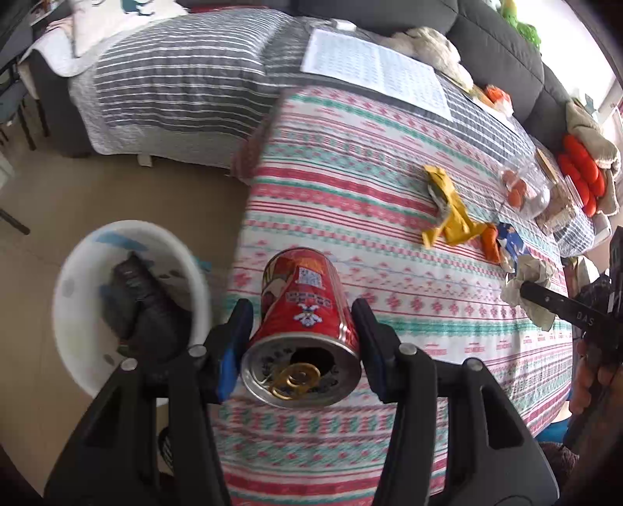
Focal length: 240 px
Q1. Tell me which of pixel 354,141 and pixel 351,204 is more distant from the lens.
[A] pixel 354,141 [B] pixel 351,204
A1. [A]

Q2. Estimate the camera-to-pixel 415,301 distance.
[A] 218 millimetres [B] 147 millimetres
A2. [A]

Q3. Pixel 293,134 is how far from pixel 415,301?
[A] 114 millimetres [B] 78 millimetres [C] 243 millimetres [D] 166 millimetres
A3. [C]

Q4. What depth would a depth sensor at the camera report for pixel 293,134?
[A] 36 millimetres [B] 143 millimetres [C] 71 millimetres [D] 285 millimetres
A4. [D]

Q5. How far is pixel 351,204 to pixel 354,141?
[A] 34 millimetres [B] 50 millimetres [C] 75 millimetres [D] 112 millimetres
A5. [D]

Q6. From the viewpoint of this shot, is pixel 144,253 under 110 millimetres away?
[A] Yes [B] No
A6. [B]

